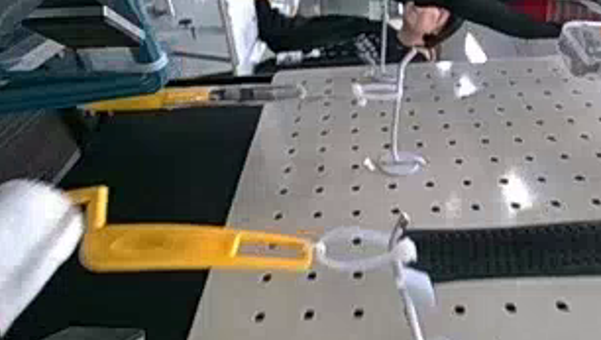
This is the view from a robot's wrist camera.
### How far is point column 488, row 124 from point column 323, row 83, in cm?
About 19.7 cm

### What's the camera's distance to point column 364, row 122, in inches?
About 16.4 in

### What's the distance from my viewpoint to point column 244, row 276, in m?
About 0.278 m

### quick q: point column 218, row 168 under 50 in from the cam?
Yep

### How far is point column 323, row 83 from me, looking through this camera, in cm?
About 50.1 cm

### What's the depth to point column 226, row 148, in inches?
About 20.5 in

